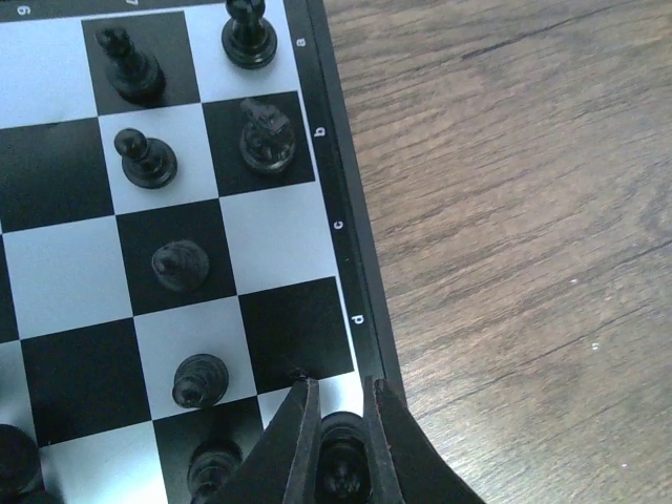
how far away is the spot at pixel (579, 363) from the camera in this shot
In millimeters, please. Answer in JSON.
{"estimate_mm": 164}
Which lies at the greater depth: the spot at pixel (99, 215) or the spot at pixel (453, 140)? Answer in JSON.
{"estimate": "spot at pixel (453, 140)"}
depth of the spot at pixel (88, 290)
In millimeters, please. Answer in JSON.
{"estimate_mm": 123}
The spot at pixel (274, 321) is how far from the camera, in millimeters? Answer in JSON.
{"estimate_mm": 131}
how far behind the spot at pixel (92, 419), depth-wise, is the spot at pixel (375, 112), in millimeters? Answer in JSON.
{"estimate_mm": 39}
